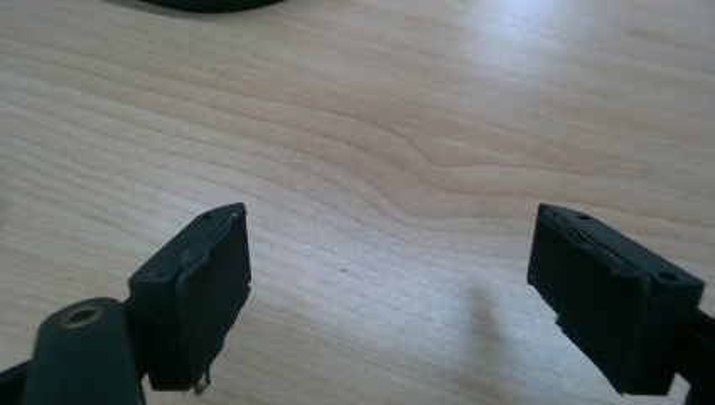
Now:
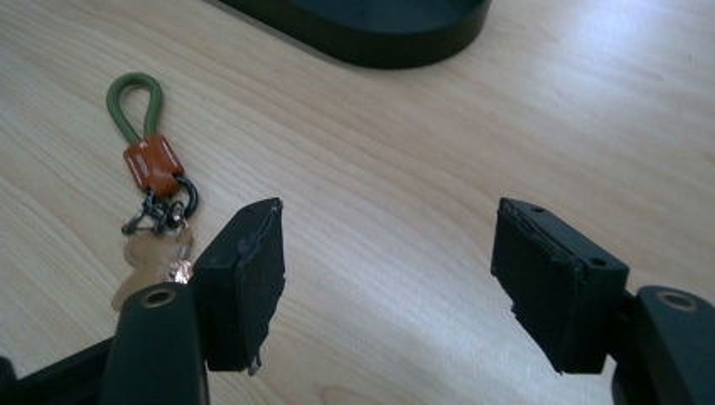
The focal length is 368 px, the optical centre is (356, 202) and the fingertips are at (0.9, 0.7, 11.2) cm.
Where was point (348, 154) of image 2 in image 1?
[200, 117]
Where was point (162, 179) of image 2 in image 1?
out of view
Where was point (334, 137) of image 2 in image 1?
[181, 100]
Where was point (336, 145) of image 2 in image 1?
[184, 110]
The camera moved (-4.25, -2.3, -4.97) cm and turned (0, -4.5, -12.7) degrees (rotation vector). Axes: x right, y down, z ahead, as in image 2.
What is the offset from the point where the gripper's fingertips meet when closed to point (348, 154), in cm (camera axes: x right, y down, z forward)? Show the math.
Same point in image 1: (200, 117)
Lens distortion: small
Corrected for the turn = (200, 117) rotated by (0, 4.5, 12.7) degrees = (254, 91)
Parallax in x = 254 − 348 = -94 px
Pixels from centre = 254 − 356 = -102 px
Depth = (focal length × move right − pixels from centre × move ahead) / parallax = (368 × (-4.25) − (-102) × (-4.97)) / (-94) = (-1564 − 506.94) / (-94) = -2070.94 / (-94) = 22.0 cm
Right of the camera = (x − centre x) × depth / focal length = (348 − 356) × 22.0 / 368 = -0.5 cm
Down from the camera = (y − centre y) × depth / focal length = (154 − 202) × 22.0 / 368 = -2.9 cm
From the fingertips = (right, down, depth) − fingertips = (-0.5, -2.9, 22.0) − (0.9, 0.7, 11.2) = (-1.4, -3.6, 10.8) cm
Would closing now pinch that exact spot? no
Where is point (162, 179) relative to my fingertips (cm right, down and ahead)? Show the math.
Same point in image 1: out of view, so can't triangulate
Depth ≈ 20.0 cm
Right of the camera = (x − centre x) × depth / focal length = (162 − 356) × 20.0 / 368 = -10.5 cm
Down from the camera = (y − centre y) × depth / focal length = (179 − 202) × 20.0 / 368 = -1.2 cm
From the fingertips = (right, down, depth) − fingertips = (-10.5, -1.2, 20.0) − (0.9, 0.7, 11.2) = (-11.4, -1.9, 8.8) cm
Would closing now pinch that exact spot? no
